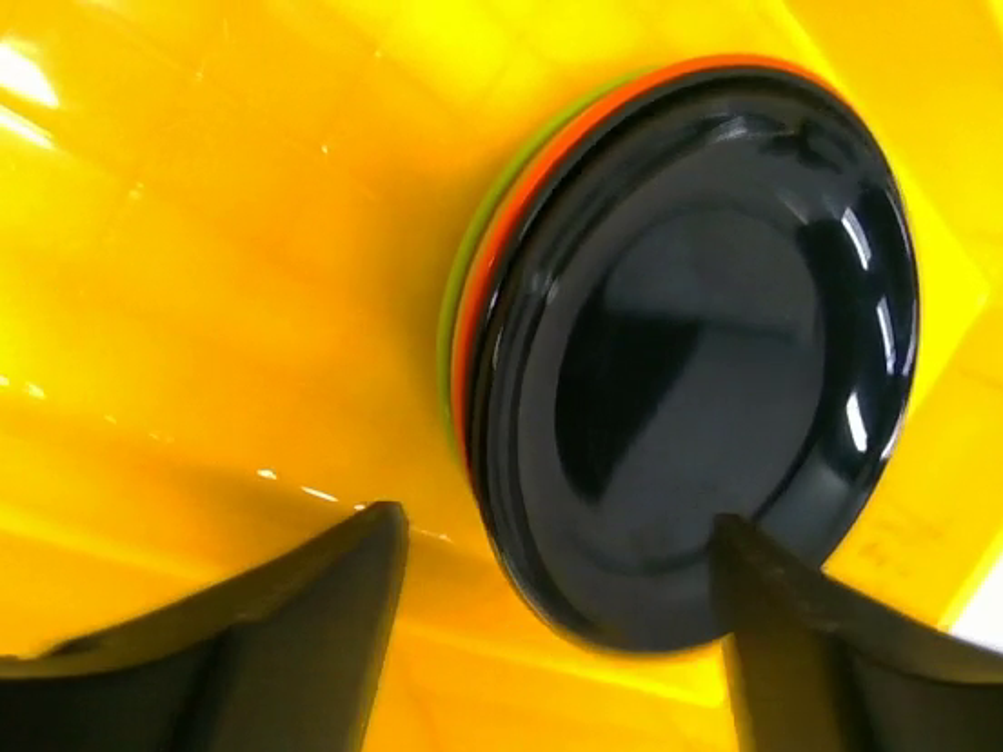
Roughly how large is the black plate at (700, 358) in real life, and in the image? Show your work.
True size ~ 14.8 cm
Opposite edges: (627, 650), (761, 67)
Size in pixels = sqrt((761 - 627)**2 + (650 - 67)**2) = 598 px
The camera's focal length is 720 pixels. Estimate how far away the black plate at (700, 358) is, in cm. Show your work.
Depth = focal length * true size / size in pixels = 720 * 14.8 / 598 = 17.8 cm
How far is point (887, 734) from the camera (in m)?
0.07
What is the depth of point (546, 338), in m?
0.15
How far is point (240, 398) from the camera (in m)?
0.17
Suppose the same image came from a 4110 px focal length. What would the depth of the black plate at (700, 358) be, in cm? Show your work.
Depth = focal length * true size / size in pixels = 4110 * 14.8 / 598 = 101.7 cm
